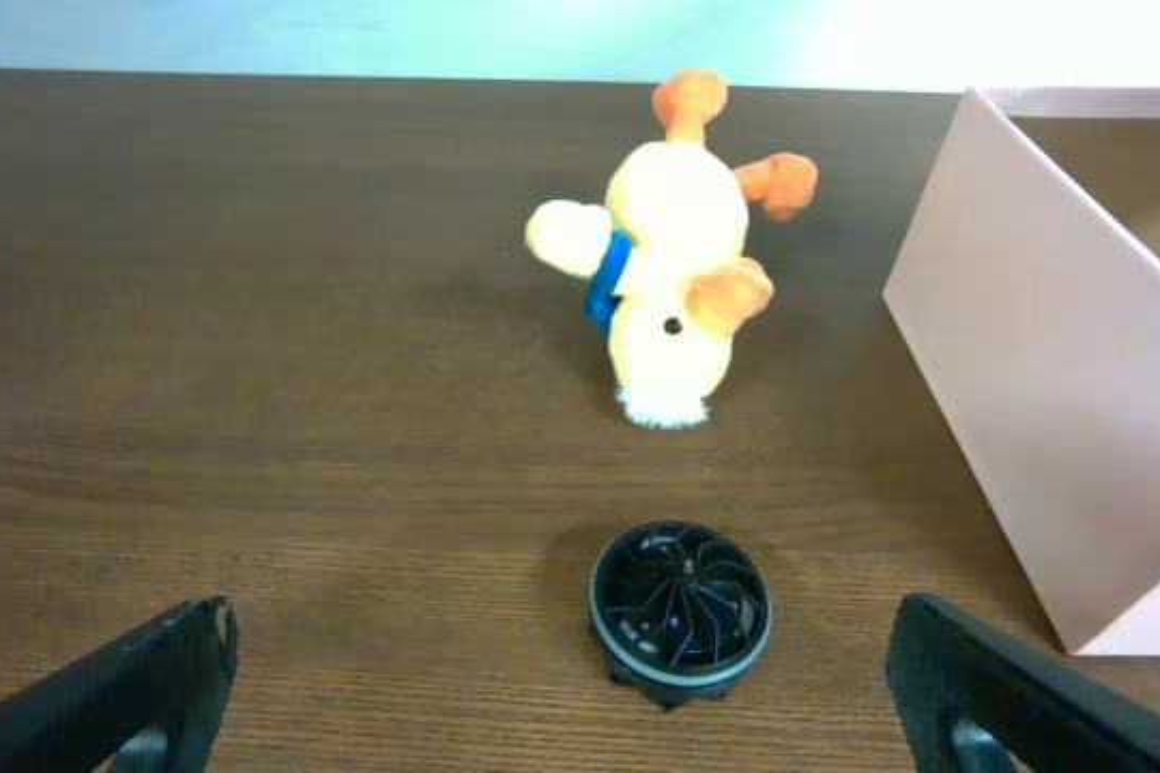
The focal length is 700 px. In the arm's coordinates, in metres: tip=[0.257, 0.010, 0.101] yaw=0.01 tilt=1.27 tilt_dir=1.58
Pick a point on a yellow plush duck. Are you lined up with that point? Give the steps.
Yellow plush duck: at (656, 245)
Going straight down, the gripper lands: below the image
Gap right in the image ≈ 0.035 m
Gap up in the image ≈ 0.191 m
Image right, in the arm's axes = (cos(yaw), sin(yaw)) = (cos(0.01), sin(0.01)) = (1.000, 0.010)
Image up, in the arm's axes = (-sin(yaw), cos(yaw)) = (-0.010, 1.000)
Move = gap right × image right + gap up × image up = 0.035 × (1.000, 0.010) + 0.191 × (-0.010, 1.000) = (0.033, 0.191) m
Goal = tip + move = (0.257, 0.010) + (0.033, 0.191) = (0.290, 0.201) m
Distance to move = √(0.033² + 0.191²) = 0.194 m
Lined up (within 0.02 m)? 0.194 ≥ 0.02, so no
